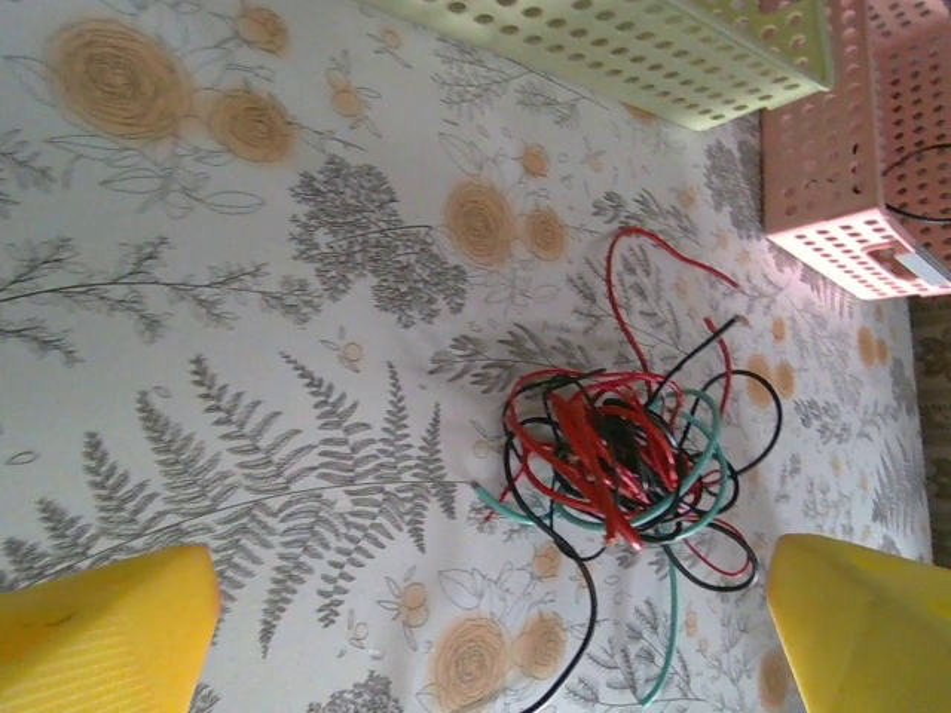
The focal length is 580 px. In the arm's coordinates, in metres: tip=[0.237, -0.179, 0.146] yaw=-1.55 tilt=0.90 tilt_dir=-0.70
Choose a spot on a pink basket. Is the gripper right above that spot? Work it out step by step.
Pink basket: at (829, 144)
Where the gripper would land: (243, 517)
Offset right in the picture ≈ 0.369 m
Offset up in the picture ≈ 0.236 m
Picture right, in the arm's axes = (cos(yaw), sin(yaw)) = (cos(-1.55), sin(-1.55)) = (0.021, -1.000)
Picture up, in the arm's axes = (-sin(yaw), cos(yaw)) = (1.000, 0.021)
Move = offset right × picture right + offset up × picture up = 0.369 × (0.021, -1.000) + 0.236 × (1.000, 0.021) = (0.244, -0.364) m
New position = tip + move = (0.237, -0.179) + (0.244, -0.364) = (0.481, -0.543) m
Distance to move = √(0.244² + (-0.364)²) = 0.438 m
Lined up (within 0.02 m)? 0.438 ≥ 0.02, so no
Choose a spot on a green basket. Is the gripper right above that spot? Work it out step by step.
Green basket: at (705, 63)
Where the gripper would land: (243, 517)
Offset right in the picture ≈ 0.201 m
Offset up in the picture ≈ 0.222 m
Picture right, in the arm's axes = (cos(yaw), sin(yaw)) = (cos(-1.55), sin(-1.55)) = (0.021, -1.000)
Picture up, in the arm's axes = (-sin(yaw), cos(yaw)) = (1.000, 0.021)
Move = offset right × picture right + offset up × picture up = 0.201 × (0.021, -1.000) + 0.222 × (1.000, 0.021) = (0.226, -0.196) m
New position = tip + move = (0.237, -0.179) + (0.226, -0.196) = (0.463, -0.375) m
Distance to move = √(0.226² + (-0.196)²) = 0.299 m
Lined up (within 0.02 m)? 0.299 ≥ 0.02, so no
